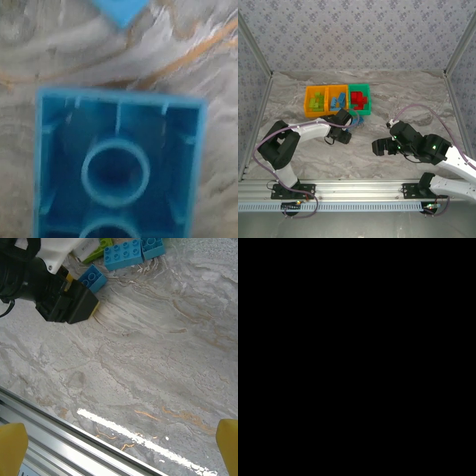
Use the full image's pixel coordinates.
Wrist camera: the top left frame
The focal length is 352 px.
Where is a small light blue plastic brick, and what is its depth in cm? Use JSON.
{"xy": [115, 209], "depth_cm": 7.3}
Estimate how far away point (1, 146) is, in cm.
9.0
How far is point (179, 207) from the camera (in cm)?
7.1
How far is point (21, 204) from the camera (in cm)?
9.2
